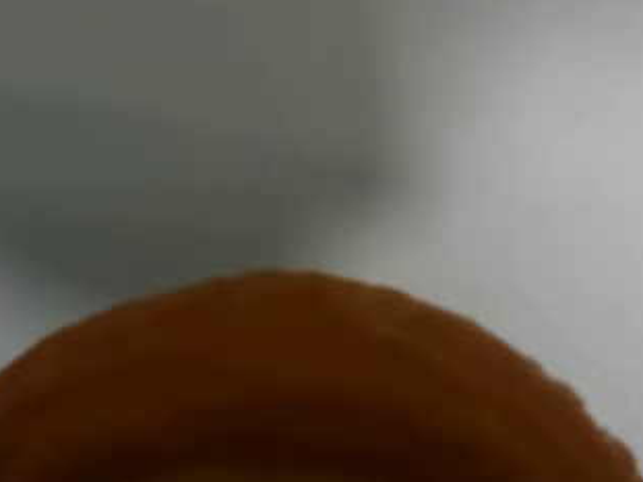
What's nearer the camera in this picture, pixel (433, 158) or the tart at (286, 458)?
It looks like the tart at (286, 458) is nearer.
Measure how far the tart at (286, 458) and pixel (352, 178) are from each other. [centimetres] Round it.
It's about 7 cm.
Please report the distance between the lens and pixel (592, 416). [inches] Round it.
About 7 in.
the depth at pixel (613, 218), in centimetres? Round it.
Roughly 16 cm.
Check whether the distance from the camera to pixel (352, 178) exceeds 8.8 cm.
Yes.
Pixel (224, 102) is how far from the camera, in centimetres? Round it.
Roughly 16 cm.
